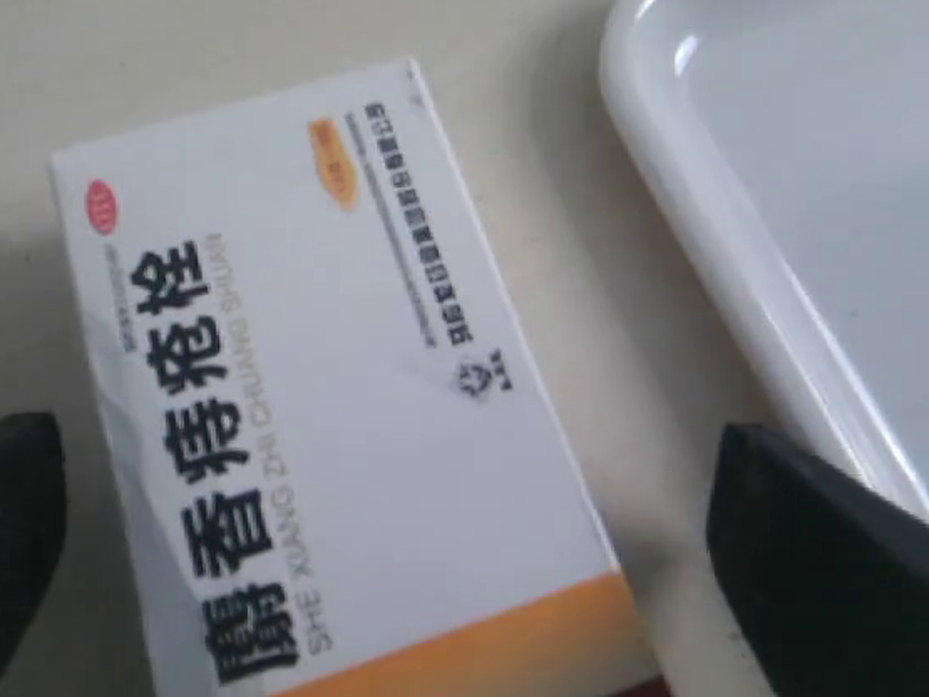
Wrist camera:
Measured against the box near (220,245), does the tray near (767,47) sit left or right in the frame? right
In this photo, which way must the tray near (767,47) travel vertically to reach the box near (220,245): up or down? down
Is the box near (220,245) closer to the camera or farther from it than the tray near (767,47)? closer
